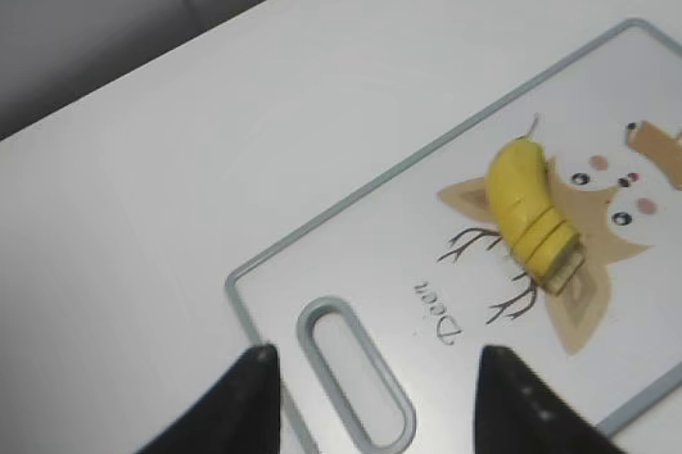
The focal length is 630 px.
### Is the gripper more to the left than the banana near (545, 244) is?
Yes.

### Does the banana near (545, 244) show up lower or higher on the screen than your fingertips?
In the picture, the banana near (545, 244) appears higher than the fingertips.

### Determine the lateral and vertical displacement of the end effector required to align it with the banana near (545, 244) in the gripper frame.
Shift 10.1cm right and 6.7cm down.

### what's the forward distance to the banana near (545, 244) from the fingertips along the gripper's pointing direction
I'd say 24.2cm.

